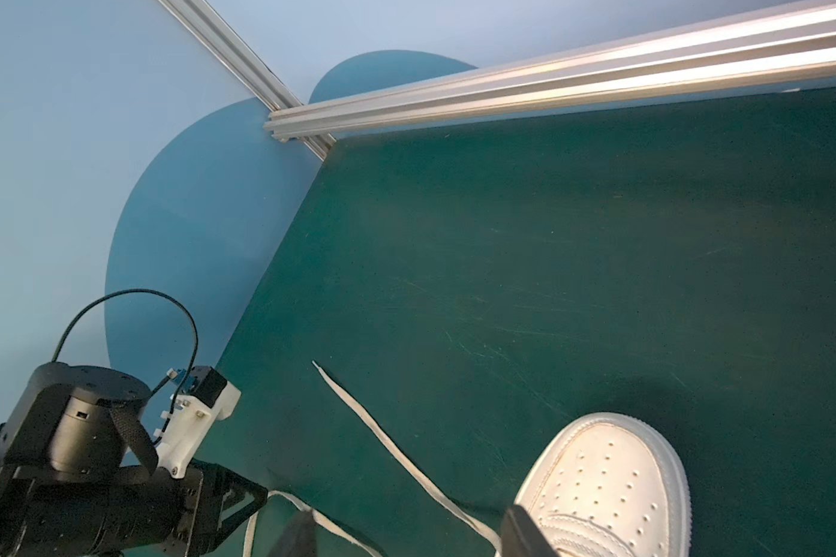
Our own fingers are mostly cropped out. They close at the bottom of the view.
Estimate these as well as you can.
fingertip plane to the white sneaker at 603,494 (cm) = 9
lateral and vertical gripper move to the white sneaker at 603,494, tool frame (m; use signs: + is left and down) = [-0.11, 0.10]
